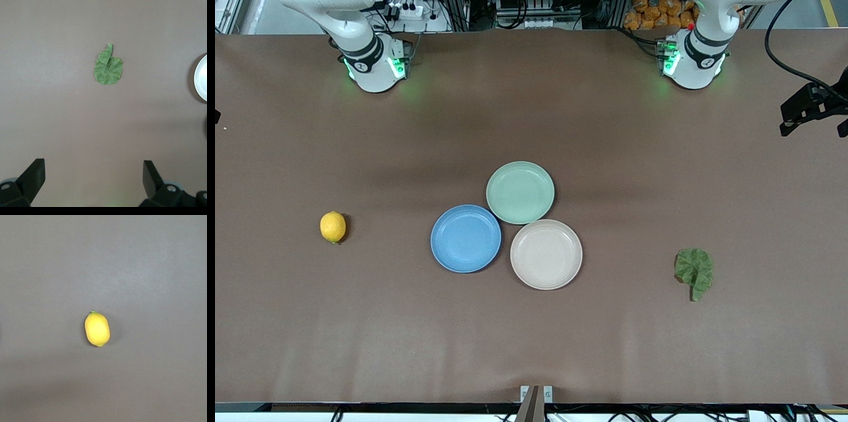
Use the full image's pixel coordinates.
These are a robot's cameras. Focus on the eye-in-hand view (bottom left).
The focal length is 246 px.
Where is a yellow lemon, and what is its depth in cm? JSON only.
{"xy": [97, 330], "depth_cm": 59.7}
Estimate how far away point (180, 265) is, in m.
0.62
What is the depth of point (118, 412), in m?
0.69
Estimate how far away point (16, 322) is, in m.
0.66
